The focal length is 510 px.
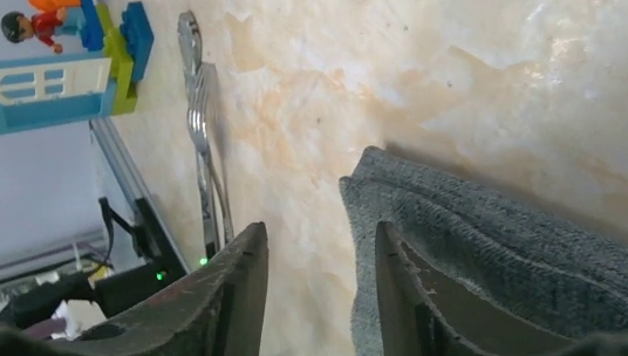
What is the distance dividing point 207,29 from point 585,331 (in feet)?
0.77

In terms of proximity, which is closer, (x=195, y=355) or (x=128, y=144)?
(x=195, y=355)

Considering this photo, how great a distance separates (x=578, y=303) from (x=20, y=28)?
1.507 feet

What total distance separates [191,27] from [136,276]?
249 mm

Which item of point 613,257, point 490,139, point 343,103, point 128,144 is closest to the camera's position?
point 613,257

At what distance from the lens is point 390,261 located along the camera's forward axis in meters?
0.11

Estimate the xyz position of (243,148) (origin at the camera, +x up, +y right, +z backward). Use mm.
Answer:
(16, -39, -279)

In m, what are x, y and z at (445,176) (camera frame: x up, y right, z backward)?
(0.001, 0.039, -0.148)

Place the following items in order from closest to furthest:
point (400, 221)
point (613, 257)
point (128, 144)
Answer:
point (613, 257)
point (400, 221)
point (128, 144)

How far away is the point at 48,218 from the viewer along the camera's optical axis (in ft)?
2.40

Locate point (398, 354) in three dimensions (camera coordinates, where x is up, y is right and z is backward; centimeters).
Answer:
(-3.4, 1.7, -10.0)

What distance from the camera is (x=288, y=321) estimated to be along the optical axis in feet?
0.95

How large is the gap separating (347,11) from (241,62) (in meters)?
0.09

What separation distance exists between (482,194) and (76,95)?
0.35 metres

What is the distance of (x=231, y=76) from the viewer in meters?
0.27

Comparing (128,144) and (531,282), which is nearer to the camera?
(531,282)

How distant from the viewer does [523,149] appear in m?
0.13

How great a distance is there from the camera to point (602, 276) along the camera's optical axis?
4.38 inches

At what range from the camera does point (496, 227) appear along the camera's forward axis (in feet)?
0.44

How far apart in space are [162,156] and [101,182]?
1.098ft

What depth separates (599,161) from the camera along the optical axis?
11.1 centimetres

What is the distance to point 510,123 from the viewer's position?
0.423 feet

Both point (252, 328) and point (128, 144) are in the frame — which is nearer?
point (252, 328)
